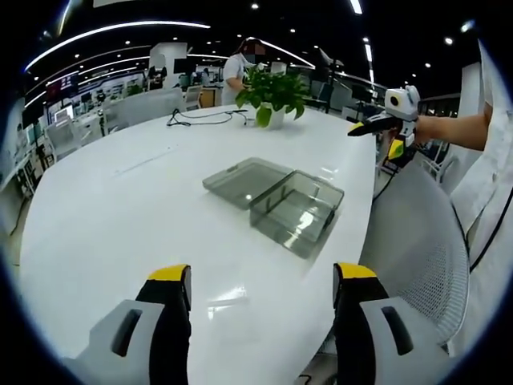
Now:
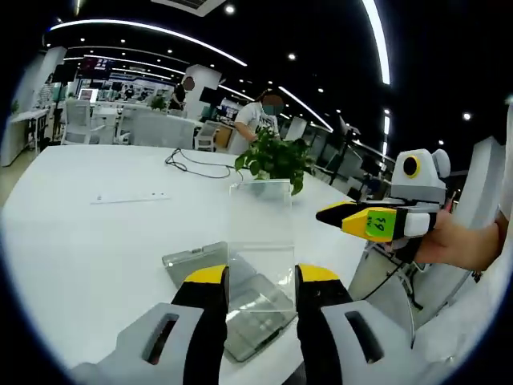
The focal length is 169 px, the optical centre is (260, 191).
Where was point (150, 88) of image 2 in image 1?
[119, 85]
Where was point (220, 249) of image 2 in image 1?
[252, 163]
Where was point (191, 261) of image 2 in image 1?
[231, 180]
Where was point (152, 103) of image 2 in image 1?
[128, 92]
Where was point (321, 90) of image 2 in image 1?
[292, 30]
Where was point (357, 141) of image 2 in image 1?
[342, 73]
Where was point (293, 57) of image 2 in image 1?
[256, 6]
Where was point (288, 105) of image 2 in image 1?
[265, 52]
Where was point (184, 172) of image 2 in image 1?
[189, 126]
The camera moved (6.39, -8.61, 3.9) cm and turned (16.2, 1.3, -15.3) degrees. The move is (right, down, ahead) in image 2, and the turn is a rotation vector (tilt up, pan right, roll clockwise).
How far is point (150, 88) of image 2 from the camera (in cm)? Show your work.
Match in image 1: (119, 85)
Lens distortion: too large to triangulate
Depth by eye ≈ 429.2 cm
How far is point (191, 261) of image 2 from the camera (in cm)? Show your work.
Match in image 1: (231, 180)
Lens distortion: too large to triangulate
Depth by eye ≈ 29.1 cm
